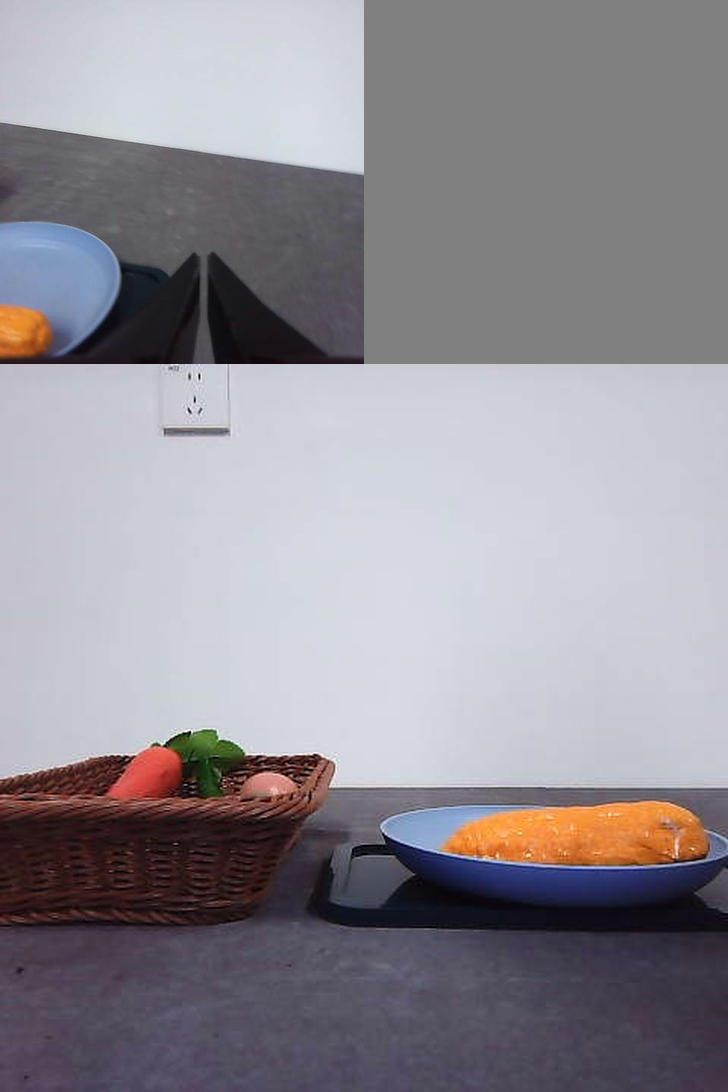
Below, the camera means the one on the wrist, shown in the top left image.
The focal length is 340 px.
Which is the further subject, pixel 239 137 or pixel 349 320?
pixel 239 137

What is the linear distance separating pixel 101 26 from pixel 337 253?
1.972 ft

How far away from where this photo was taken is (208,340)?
1.010 ft

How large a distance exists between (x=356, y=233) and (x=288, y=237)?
0.371ft

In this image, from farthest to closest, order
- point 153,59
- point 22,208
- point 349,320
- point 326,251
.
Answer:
point 153,59
point 22,208
point 326,251
point 349,320

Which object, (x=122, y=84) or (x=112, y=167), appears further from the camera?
(x=122, y=84)

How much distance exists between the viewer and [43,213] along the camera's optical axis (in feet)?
1.58

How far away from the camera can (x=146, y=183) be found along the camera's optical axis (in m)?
0.59

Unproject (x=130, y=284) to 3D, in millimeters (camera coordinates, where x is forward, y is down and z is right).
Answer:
(361, 107, -53)

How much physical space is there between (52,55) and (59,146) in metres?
0.20

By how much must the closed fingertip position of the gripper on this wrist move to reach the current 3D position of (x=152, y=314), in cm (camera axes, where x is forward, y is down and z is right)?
(-4.3, 0.1, -1.5)

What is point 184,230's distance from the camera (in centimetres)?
47.0

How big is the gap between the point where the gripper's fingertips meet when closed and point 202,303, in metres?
0.24

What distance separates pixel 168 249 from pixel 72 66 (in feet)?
1.65

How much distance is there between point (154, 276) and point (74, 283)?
0.08 meters

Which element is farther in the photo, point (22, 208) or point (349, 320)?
point (22, 208)

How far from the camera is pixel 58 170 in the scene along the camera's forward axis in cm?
61.3

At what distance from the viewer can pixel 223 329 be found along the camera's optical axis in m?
0.08

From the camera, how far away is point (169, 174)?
63.6 centimetres

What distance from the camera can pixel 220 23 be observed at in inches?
25.54

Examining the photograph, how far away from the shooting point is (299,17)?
2.018 ft

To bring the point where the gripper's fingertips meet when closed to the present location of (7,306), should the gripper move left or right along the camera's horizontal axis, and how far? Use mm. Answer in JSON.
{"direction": "left", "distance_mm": 137}

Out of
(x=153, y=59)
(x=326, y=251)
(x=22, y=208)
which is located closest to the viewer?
(x=326, y=251)

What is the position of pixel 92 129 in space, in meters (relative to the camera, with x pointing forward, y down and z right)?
(0.792, -0.120, -0.202)

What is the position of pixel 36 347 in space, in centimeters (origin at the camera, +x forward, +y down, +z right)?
(24.6, 11.6, -10.2)

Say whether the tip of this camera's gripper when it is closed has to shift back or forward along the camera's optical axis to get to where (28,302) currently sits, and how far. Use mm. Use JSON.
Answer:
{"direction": "forward", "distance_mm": 204}

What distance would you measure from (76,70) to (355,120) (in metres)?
0.59
